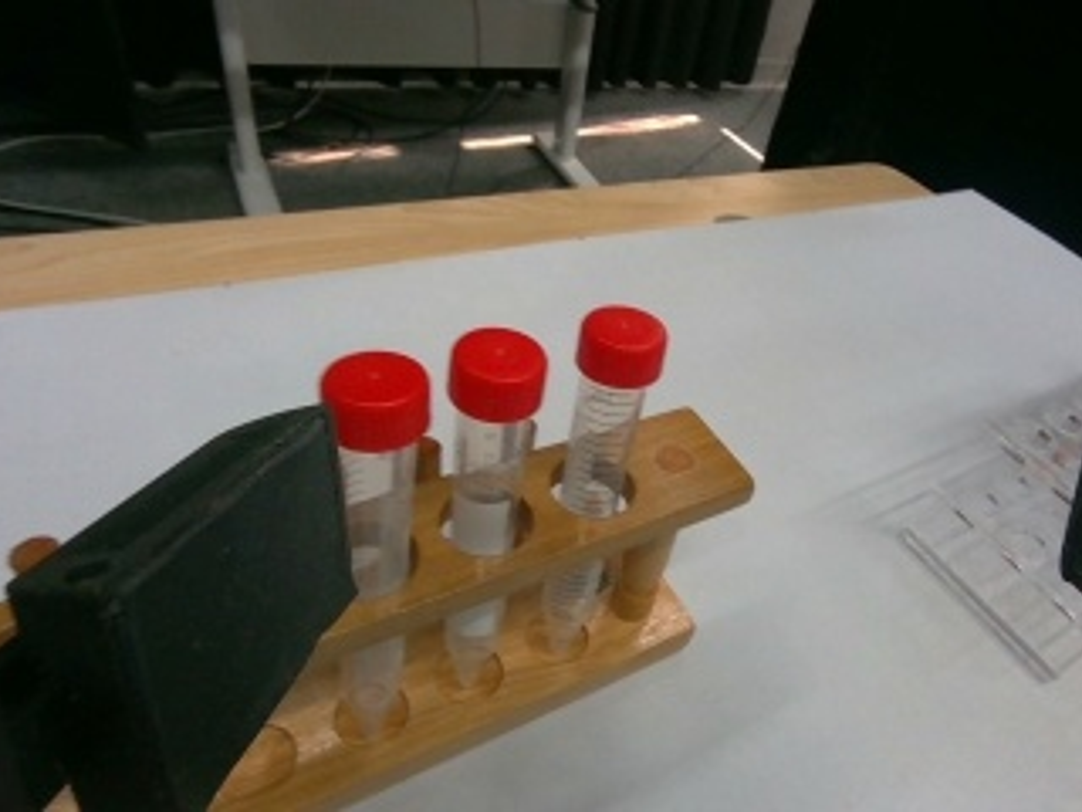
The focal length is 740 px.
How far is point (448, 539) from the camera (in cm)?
17.6
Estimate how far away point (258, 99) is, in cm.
182.9
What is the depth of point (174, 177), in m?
1.55
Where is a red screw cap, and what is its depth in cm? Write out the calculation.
Location: (623, 333)
Edge pixels: (580, 339), (662, 355)
Span in the image = sqrt((662 - 580)**2 + (355 - 339)**2) = 84 px
Real span ~ 1.9 cm
Distance = focal length * real span / span in the image = 740 * 1.9 / 84 = 16.7 cm
